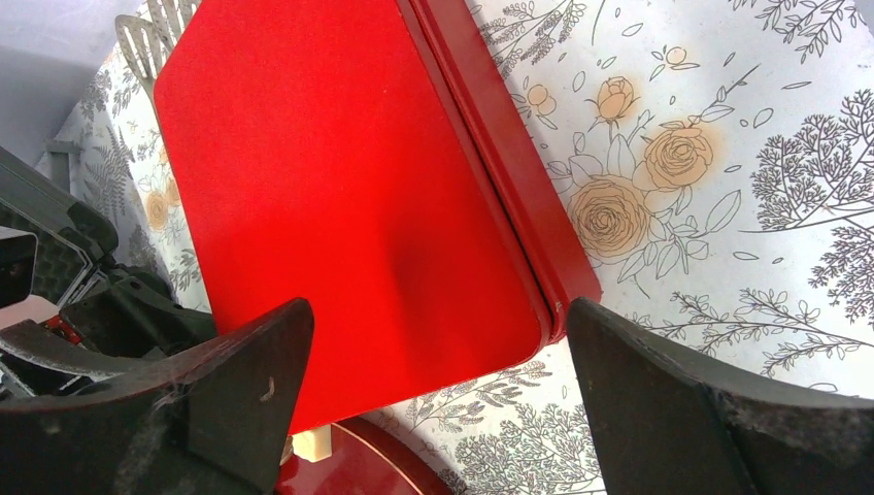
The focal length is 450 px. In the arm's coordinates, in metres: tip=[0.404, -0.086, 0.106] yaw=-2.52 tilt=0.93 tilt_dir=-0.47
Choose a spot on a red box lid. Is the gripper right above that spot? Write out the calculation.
Red box lid: at (347, 211)
Spot straight below the gripper: (475, 295)
Offset right in the image: about -0.066 m
Offset up in the image: about 0.033 m
Image right, in the arm's axes = (cos(yaw), sin(yaw)) = (cos(-2.52), sin(-2.52)) = (-0.813, -0.582)
Image up, in the arm's axes = (-sin(yaw), cos(yaw)) = (0.582, -0.813)
Move = offset right * image right + offset up * image up = -0.066 * (-0.813, -0.582) + 0.033 * (0.582, -0.813) = (0.073, 0.012) m
Goal = tip + move = (0.404, -0.086) + (0.073, 0.012) = (0.477, -0.074) m
Length of the move = sqrt(0.073^2 + 0.012^2) = 0.074 m
Lined up (within 0.02 m)? 0.074 >= 0.02, so no
